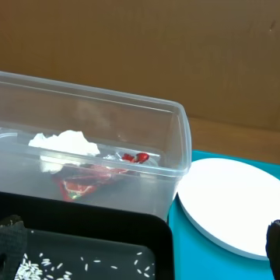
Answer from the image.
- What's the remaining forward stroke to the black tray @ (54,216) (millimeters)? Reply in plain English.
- Only counting the approach direction, the black tray @ (54,216) is forward of the fingertip plane by 134 millimeters.
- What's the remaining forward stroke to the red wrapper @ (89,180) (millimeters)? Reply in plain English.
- Only counting the approach direction, the red wrapper @ (89,180) is forward of the fingertip plane by 143 millimeters.
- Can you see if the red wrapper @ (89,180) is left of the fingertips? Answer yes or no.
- yes
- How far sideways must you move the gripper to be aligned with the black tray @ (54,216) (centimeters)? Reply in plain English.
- Lining my fingers up with the black tray @ (54,216) takes a sideways move of 10.0 centimeters left.
